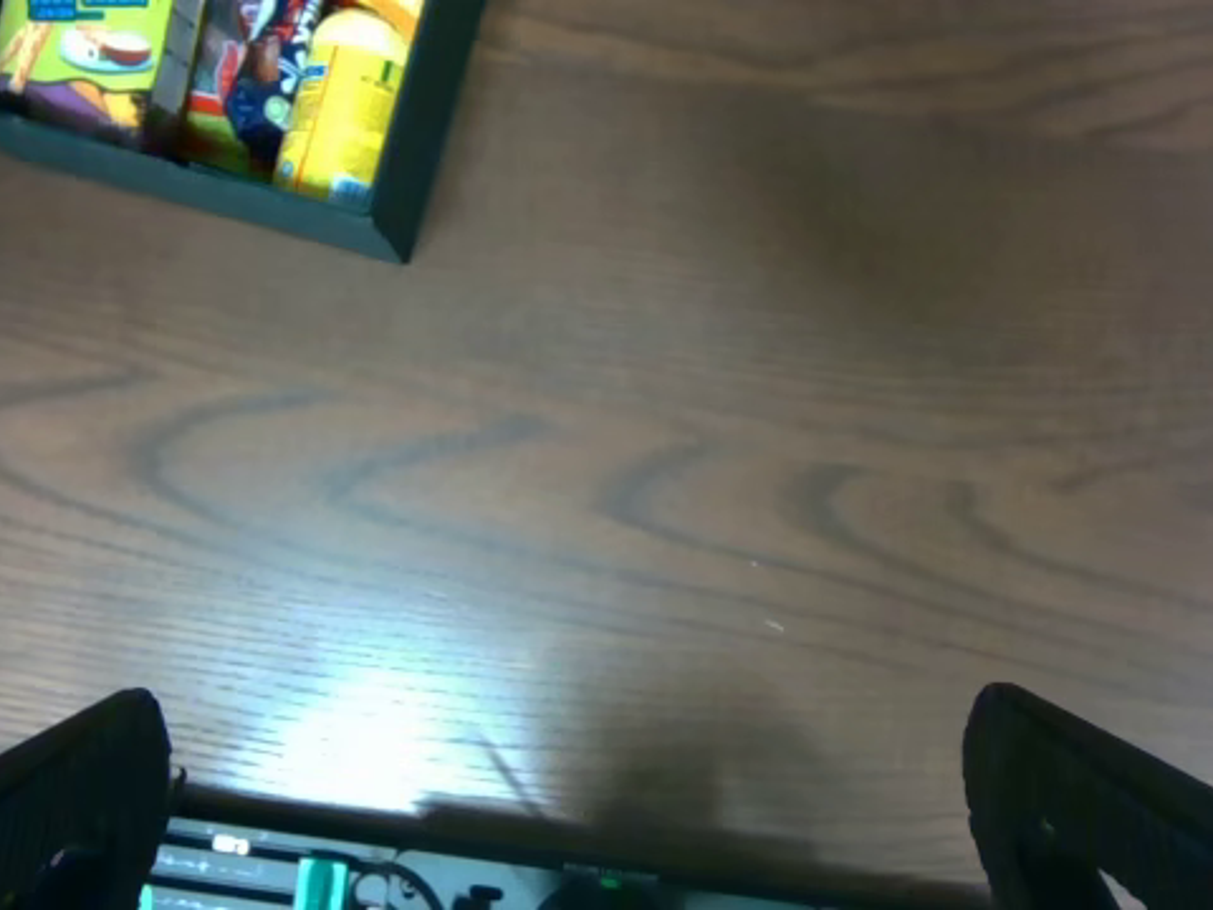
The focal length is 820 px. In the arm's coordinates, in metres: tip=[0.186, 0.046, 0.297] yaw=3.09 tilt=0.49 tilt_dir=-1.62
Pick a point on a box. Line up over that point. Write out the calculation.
Box: at (372, 231)
Where the gripper would land: (555, 560)
Offset right in the picture ~ -0.080 m
Offset up in the picture ~ 0.145 m
Picture right, in the arm's axes = (cos(yaw), sin(yaw)) = (cos(3.09), sin(3.09)) = (-0.999, 0.052)
Picture up, in the arm's axes = (-sin(yaw), cos(yaw)) = (-0.052, -0.999)
Move = offset right * picture right + offset up * picture up = -0.080 * (-0.999, 0.052) + 0.145 * (-0.052, -0.999) = (0.072, -0.149) m
Target = tip + move = (0.186, 0.046) + (0.072, -0.149) = (0.258, -0.103) m
Length of the move = sqrt(0.072**2 + (-0.149)**2) = 0.165 m
Already lined up (within 0.02 m)? 0.165 >= 0.02, so no
